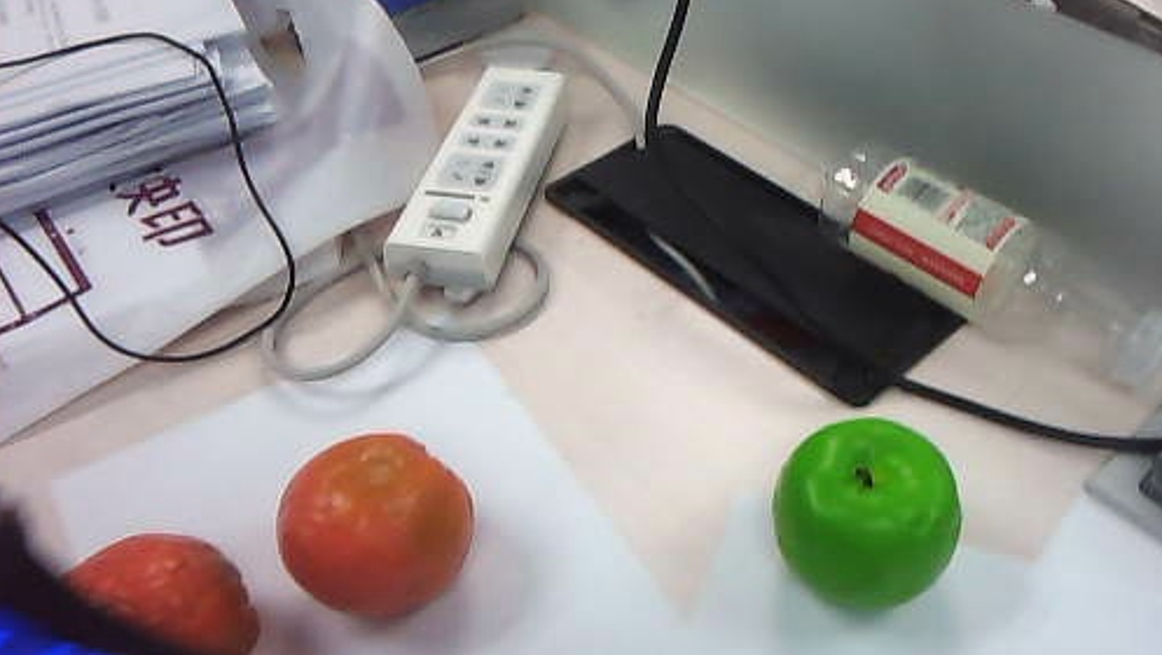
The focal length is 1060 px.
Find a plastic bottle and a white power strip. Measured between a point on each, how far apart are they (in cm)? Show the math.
Plastic bottle: pixel (950, 242), depth: about 57.0 cm
White power strip: pixel (452, 237), depth: about 58.7 cm
Gap across the image: about 27.1 cm
Depth gap = 58.7 - 57.0 = 1.7 cm
Straight-line distance = sqrt(gap across the image^2 + depth gap^2) = sqrt(27.1^2 + 1.7^2) = 27.2 cm
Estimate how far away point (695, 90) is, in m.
0.758
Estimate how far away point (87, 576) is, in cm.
40.8
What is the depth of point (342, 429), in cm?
54.8
